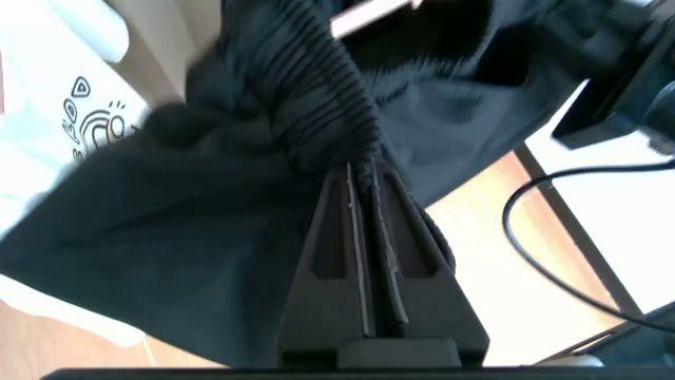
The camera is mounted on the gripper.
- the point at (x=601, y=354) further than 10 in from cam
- yes
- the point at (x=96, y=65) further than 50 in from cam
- no
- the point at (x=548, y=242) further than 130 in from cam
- no
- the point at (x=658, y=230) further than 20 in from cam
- yes
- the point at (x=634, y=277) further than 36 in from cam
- yes
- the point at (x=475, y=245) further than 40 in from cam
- yes
